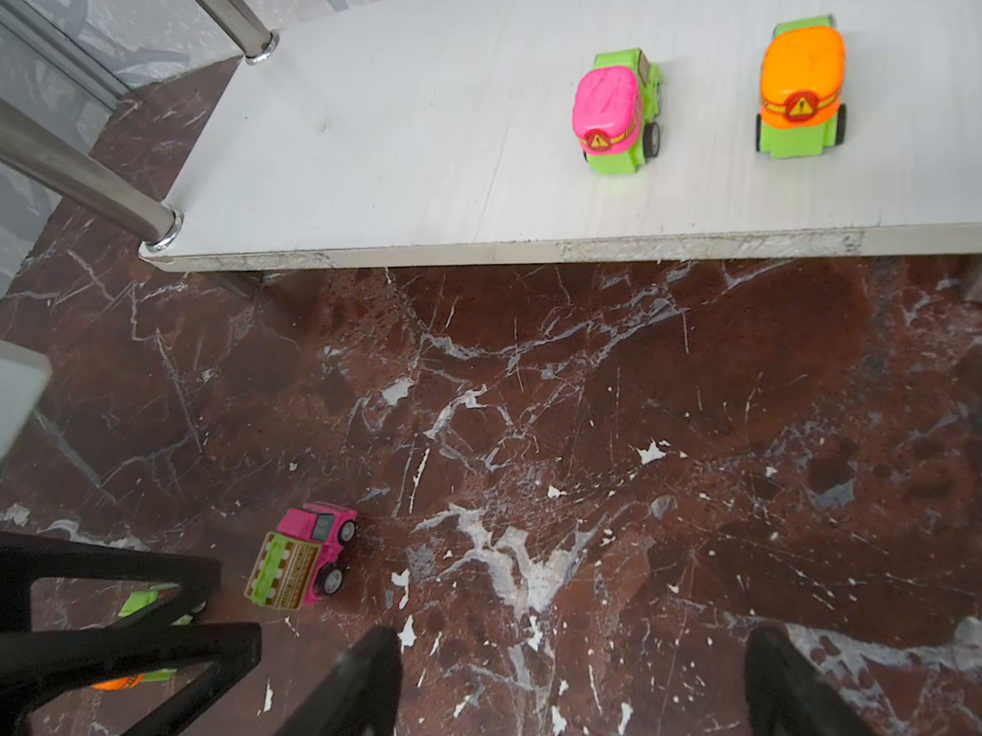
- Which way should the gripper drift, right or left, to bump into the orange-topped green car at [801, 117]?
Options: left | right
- right
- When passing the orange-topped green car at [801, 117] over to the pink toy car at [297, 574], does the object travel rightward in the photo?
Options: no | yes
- no
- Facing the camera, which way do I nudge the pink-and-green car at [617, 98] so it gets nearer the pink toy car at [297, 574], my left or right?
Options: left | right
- right
